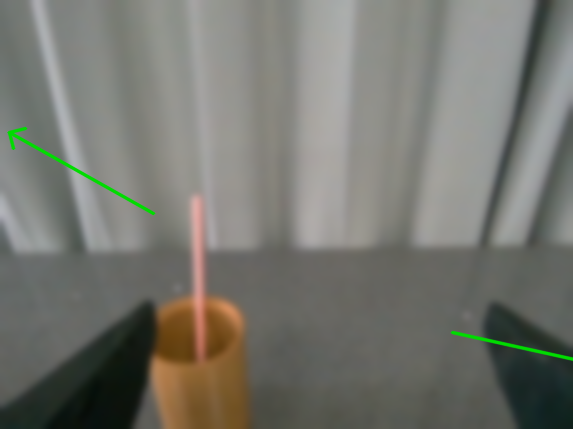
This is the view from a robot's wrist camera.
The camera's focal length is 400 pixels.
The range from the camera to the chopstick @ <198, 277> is 33 cm.
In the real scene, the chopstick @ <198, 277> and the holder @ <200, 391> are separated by 9 cm, point to point.
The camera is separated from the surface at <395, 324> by 50 cm.
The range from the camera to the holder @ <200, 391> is 29 cm.
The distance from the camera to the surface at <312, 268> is 60 cm.
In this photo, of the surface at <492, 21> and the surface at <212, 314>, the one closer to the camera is the surface at <212, 314>.
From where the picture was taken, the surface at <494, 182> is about 61 cm away.
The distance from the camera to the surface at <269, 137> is 58 cm.
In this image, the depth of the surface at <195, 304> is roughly 34 cm.
